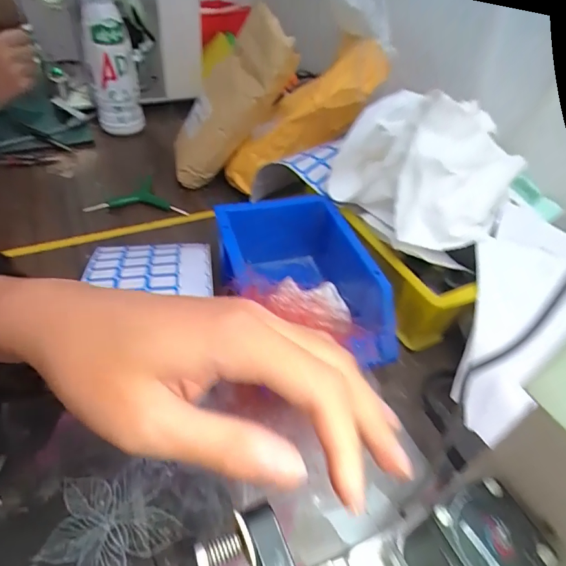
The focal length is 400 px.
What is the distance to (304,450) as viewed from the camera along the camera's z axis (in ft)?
1.003

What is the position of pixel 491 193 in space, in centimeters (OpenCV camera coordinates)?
(20.6, -8.9, 39.9)

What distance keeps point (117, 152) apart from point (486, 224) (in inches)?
21.46

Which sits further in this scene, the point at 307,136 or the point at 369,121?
the point at 307,136

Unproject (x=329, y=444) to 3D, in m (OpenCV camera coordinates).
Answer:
(0.016, 0.057, 0.143)

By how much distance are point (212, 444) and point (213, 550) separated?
1.60 inches

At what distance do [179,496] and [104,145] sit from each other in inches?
21.99

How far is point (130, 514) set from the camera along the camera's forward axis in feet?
0.873

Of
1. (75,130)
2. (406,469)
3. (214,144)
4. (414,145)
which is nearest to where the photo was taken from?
(406,469)

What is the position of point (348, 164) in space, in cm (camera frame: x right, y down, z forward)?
(6.9, -12.4, 42.3)

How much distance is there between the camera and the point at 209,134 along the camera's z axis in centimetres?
51.3

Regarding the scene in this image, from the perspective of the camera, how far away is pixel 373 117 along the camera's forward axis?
378 millimetres

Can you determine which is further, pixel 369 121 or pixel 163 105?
pixel 163 105

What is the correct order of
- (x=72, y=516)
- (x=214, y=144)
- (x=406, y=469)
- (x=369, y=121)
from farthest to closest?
1. (x=214, y=144)
2. (x=369, y=121)
3. (x=72, y=516)
4. (x=406, y=469)

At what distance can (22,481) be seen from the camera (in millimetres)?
275

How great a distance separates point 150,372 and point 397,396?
0.259 m

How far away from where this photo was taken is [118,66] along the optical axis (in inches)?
24.84

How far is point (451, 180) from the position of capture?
1.168ft

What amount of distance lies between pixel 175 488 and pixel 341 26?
57.1 centimetres

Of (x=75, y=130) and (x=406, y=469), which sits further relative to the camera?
(x=75, y=130)

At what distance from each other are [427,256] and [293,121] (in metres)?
0.250

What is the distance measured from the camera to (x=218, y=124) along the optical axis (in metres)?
0.511

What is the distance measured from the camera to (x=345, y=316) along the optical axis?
1.179ft
